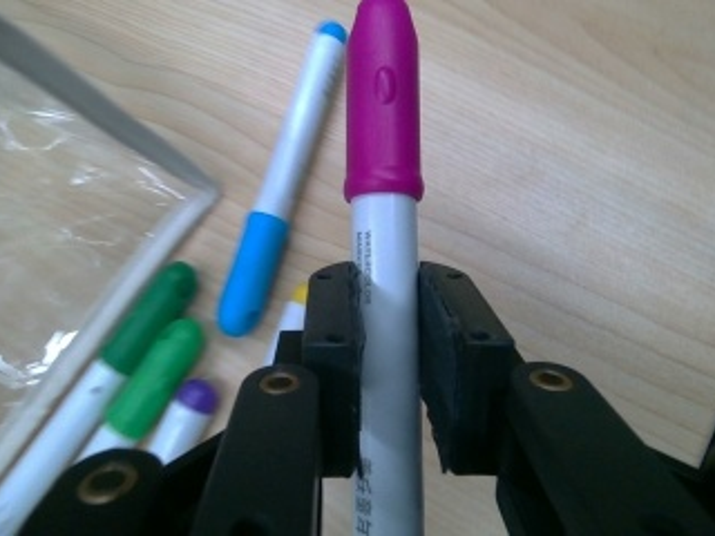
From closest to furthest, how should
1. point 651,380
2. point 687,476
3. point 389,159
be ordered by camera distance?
point 687,476, point 389,159, point 651,380

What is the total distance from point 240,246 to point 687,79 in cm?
19.0

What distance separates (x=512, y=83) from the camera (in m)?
0.20

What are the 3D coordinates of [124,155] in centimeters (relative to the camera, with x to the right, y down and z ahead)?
(-10.4, -5.0, 21.1)

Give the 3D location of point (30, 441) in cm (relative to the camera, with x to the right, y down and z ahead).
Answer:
(-12.7, 6.7, 18.3)

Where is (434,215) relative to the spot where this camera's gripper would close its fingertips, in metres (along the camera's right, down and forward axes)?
(0.025, -0.027, 0.081)

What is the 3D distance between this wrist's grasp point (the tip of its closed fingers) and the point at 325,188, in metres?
0.10

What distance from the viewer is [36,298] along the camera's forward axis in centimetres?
20.0

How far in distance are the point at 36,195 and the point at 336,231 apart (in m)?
0.14

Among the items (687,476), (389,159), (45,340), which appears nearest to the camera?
(687,476)

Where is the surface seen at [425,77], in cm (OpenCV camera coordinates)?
(2.9, -8.1, 20.7)

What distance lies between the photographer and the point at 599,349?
17.8 cm

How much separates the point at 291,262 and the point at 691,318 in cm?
15.0

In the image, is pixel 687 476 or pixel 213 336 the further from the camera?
pixel 213 336

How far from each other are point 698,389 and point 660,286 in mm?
38

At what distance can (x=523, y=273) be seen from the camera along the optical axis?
0.611 feet

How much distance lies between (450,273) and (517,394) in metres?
0.04

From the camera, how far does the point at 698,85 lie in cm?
19.6

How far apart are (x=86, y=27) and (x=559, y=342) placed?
0.836 ft

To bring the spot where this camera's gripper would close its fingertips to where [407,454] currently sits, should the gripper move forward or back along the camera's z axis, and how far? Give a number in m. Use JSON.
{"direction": "back", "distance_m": 0.021}

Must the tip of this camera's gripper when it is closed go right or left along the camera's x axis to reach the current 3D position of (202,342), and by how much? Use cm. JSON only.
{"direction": "left", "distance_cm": 6.5}

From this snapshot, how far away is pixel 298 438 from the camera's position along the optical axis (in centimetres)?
6.0

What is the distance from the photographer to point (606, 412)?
6.5 centimetres

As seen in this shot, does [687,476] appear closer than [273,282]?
Yes

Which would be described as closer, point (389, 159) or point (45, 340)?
point (389, 159)

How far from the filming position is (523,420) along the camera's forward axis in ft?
0.22

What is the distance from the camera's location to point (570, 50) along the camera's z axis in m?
0.20
